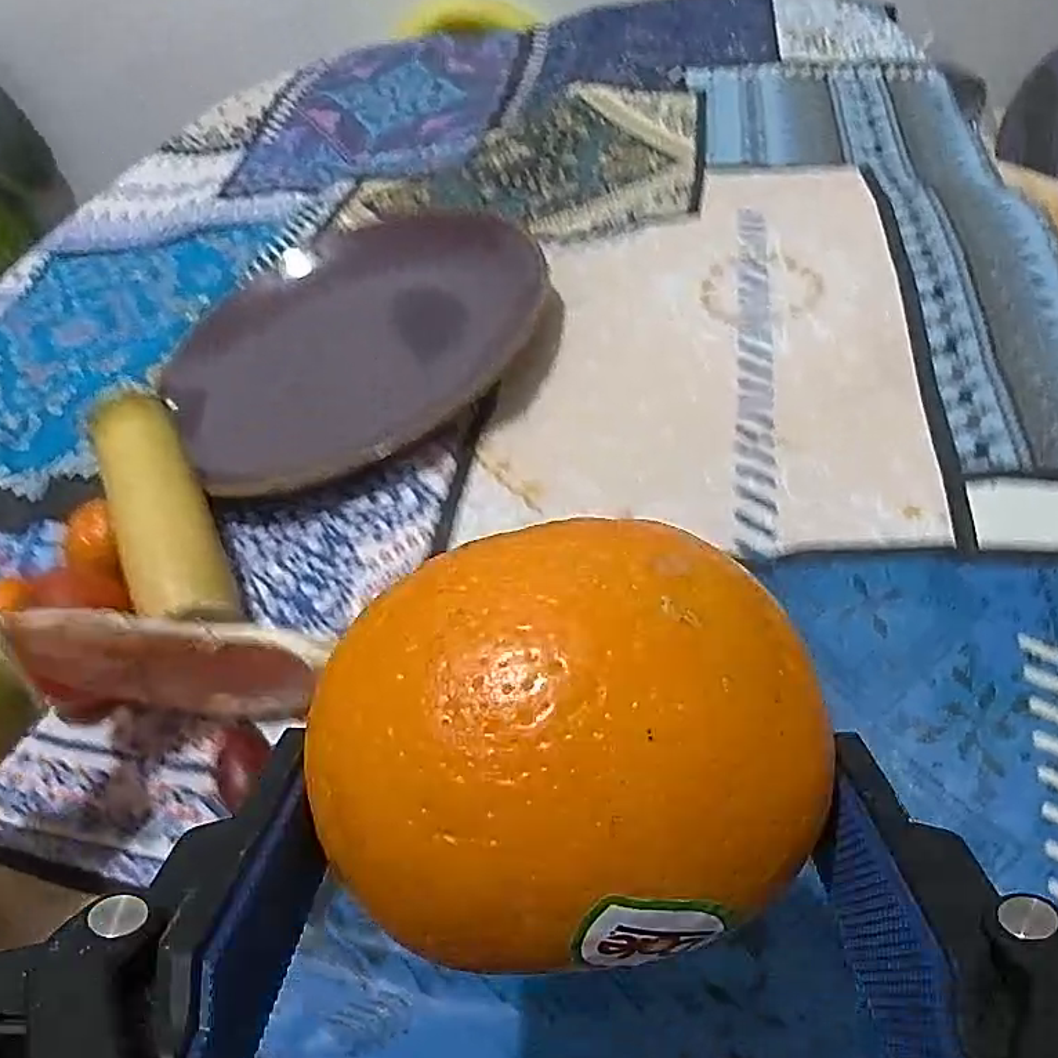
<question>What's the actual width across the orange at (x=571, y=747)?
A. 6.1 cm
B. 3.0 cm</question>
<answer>A.</answer>
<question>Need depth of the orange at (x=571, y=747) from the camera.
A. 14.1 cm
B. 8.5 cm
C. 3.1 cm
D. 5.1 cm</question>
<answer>B.</answer>
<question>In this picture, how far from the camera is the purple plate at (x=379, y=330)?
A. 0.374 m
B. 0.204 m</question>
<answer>A.</answer>
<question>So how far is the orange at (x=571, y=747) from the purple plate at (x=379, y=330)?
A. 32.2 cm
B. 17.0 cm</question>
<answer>A.</answer>
